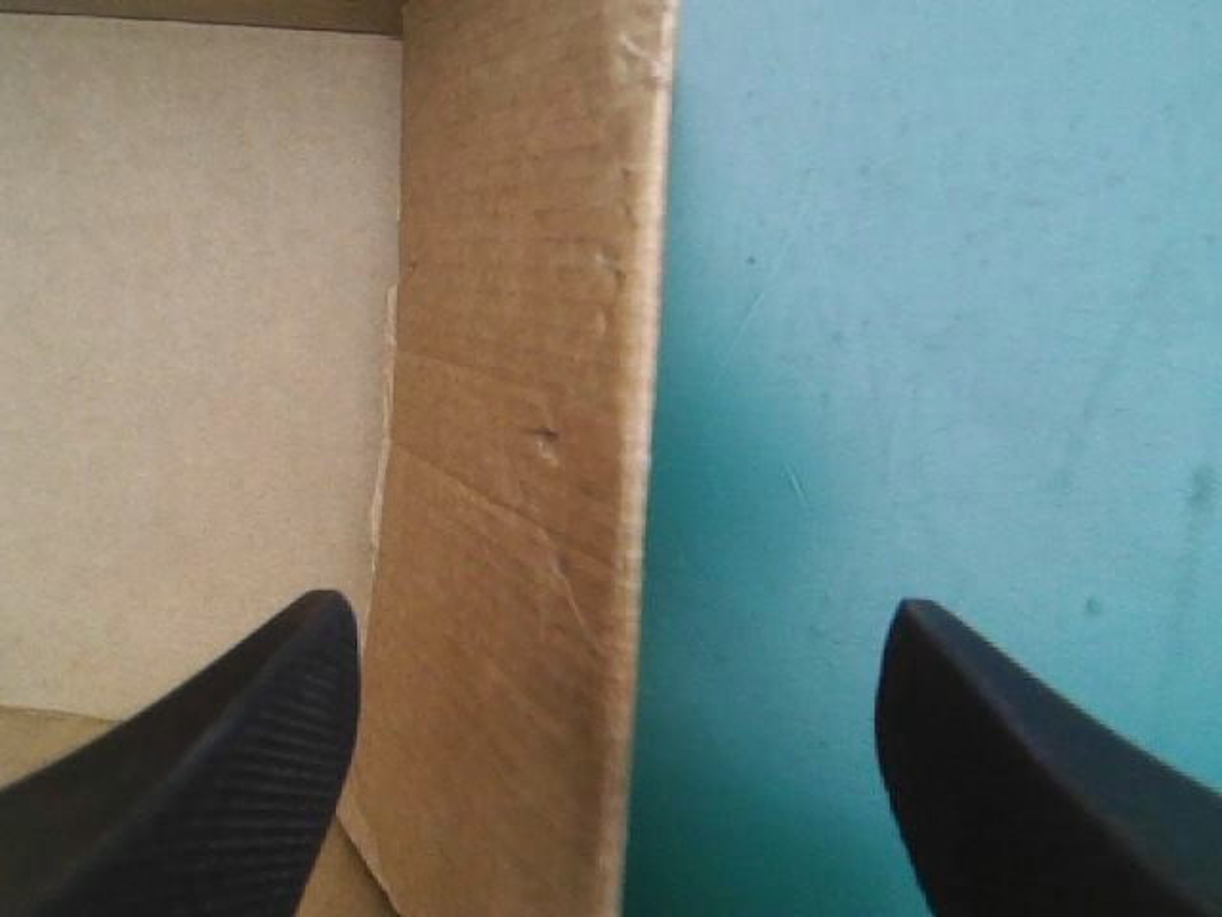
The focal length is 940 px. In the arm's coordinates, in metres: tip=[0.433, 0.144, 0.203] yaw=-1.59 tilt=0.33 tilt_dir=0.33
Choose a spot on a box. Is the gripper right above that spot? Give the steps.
Box: pixel (231, 438)
Spot straight below the gripper: (621, 653)
Error right in the picture ≈ -0.108 m
Error up in the picture ≈ 0.018 m
Picture right, in the arm's axes = (cos(yaw), sin(yaw)) = (cos(-1.59), sin(-1.59)) = (-0.019, -1.000)
Picture up, in the arm's axes = (-sin(yaw), cos(yaw)) = (1.000, -0.019)
Move = error right · picture right + error up · picture up = -0.108 · (-0.019, -1.000) + 0.018 · (1.000, -0.019) = (0.020, 0.108) m
New position = tip + move = (0.433, 0.144) + (0.020, 0.108) = (0.453, 0.252) m
Distance to move = √(0.020² + 0.108²) = 0.110 m
Lined up (within 0.02 m)? 0.110 ≥ 0.02, so no
